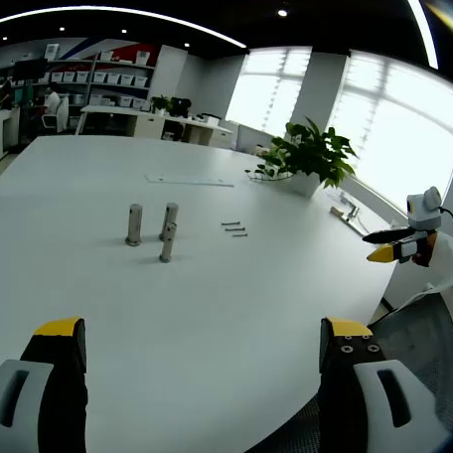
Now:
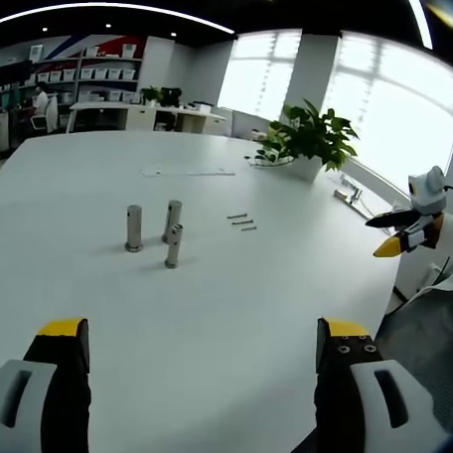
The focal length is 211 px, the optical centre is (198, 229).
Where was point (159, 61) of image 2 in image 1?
[171, 70]
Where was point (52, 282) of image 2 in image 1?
[55, 265]
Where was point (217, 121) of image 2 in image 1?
[223, 134]
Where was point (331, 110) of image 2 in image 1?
[331, 129]
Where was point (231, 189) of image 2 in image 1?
[229, 199]
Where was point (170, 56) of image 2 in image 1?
[182, 66]
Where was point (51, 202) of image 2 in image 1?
[59, 196]
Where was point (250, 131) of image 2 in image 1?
[255, 146]
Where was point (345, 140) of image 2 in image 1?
[343, 158]
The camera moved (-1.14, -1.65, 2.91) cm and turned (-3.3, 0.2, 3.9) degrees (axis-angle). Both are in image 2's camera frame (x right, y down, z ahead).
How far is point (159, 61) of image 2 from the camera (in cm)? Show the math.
Match in image 1: (171, 70)
Lens distortion: too large to triangulate
Depth by eye ≈ 392.9 cm
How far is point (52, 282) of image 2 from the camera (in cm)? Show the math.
Match in image 1: (55, 265)
Lens distortion: too large to triangulate
Depth by eye ≈ 20.6 cm
